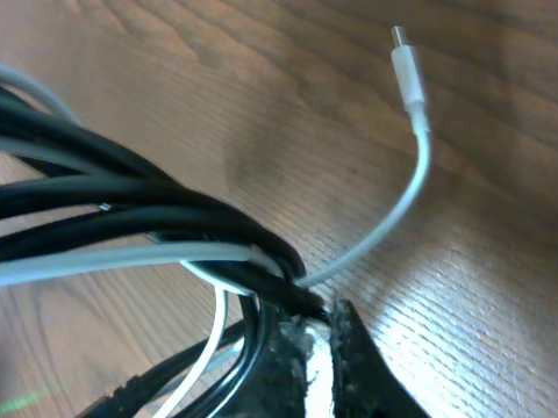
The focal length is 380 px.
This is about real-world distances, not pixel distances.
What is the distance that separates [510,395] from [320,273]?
0.08 m

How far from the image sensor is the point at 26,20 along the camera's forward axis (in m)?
0.38

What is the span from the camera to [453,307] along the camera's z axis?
13.7cm

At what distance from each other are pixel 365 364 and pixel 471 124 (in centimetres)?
11.1

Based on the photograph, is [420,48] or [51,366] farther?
[51,366]

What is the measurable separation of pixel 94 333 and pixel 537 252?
272mm

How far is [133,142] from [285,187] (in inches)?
5.18

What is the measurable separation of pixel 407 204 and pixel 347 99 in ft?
0.19

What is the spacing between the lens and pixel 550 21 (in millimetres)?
125

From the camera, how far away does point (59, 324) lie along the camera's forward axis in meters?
0.30

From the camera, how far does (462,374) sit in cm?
13.3

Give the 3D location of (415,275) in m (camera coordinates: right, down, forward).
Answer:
(0.055, 0.027, 0.146)

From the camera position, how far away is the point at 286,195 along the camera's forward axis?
186mm

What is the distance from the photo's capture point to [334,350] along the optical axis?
0.07 m

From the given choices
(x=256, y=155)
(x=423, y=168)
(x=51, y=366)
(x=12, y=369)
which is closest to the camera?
(x=423, y=168)

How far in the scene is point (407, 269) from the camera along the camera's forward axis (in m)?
0.15

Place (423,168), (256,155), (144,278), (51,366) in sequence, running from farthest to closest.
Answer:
(51,366)
(144,278)
(256,155)
(423,168)

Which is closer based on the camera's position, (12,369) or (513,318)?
(513,318)

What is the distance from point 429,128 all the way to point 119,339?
0.750 feet

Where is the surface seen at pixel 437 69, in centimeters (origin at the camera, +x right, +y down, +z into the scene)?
(6.5, -5.7, 14.8)

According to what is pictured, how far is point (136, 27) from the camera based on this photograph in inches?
10.74

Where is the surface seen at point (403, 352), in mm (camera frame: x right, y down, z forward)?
(50, 57, 146)

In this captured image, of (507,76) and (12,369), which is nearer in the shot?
(507,76)
